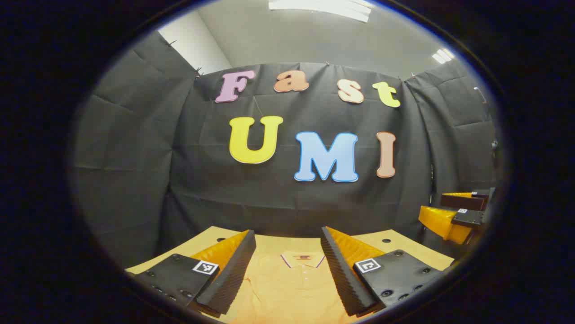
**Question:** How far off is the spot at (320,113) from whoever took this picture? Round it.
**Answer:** Roughly 35 in.

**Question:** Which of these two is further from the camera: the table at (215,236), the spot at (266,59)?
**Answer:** The spot at (266,59).

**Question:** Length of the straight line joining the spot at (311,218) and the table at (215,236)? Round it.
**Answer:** Roughly 23 in.

